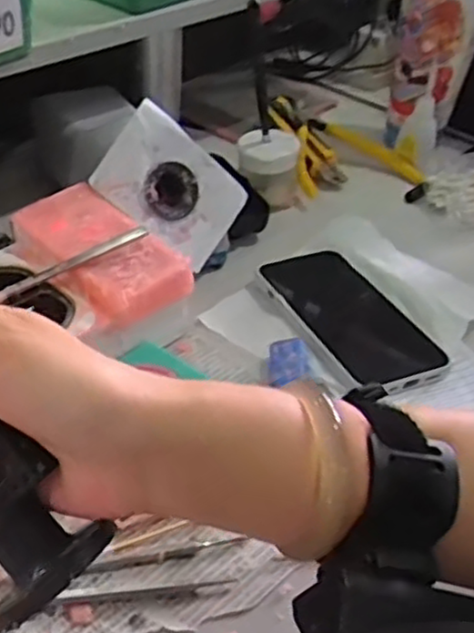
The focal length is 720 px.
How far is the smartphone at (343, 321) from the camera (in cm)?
49.8
